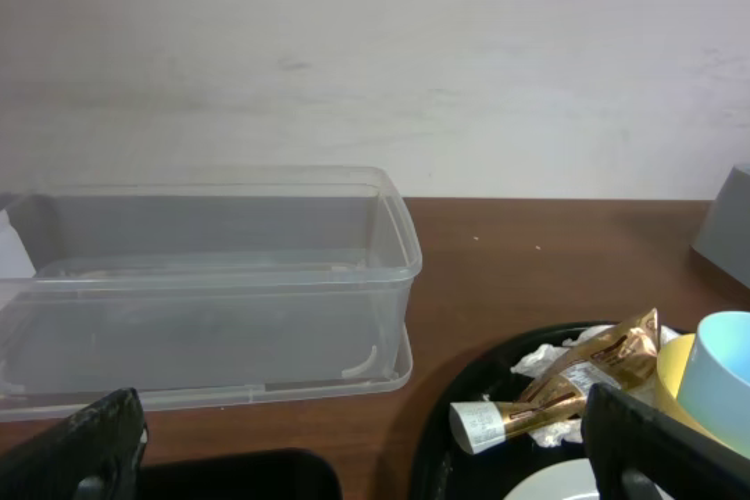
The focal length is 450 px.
Moving forward 21 cm along where it's aimed, does the hand stay short of the light-blue cup at (745, 393)?
Options: Yes | No
No
To center the gripper on the light-blue cup at (745, 393), go left or right?
Options: right | left
right
